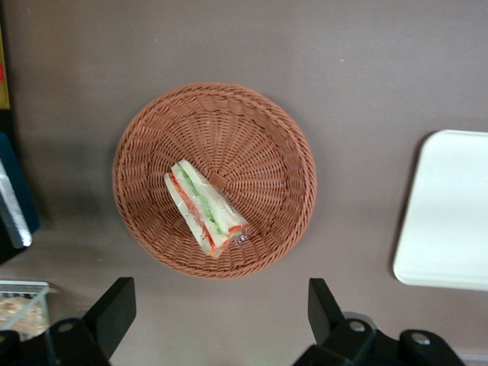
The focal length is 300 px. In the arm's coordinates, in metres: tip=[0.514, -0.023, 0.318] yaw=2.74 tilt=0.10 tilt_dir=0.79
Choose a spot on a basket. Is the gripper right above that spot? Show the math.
Basket: at (236, 136)
Spot straight below the gripper: (244, 170)
Offset right in the image: about -0.010 m
Offset up in the image: about 0.052 m
Image right, in the arm's axes = (cos(yaw), sin(yaw)) = (cos(2.74), sin(2.74)) = (-0.920, 0.391)
Image up, in the arm's axes = (-sin(yaw), cos(yaw)) = (-0.391, -0.920)
Move = offset right * image right + offset up * image up = -0.010 * (-0.920, 0.391) + 0.052 * (-0.391, -0.920) = (-0.011, -0.052) m
Goal = tip + move = (0.514, -0.023) + (-0.011, -0.052) = (0.503, -0.075) m
Distance to move = sqrt((-0.011)^2 + (-0.052)^2) = 0.053 m
Lined up (within 0.02 m)? 0.053 >= 0.02, so no
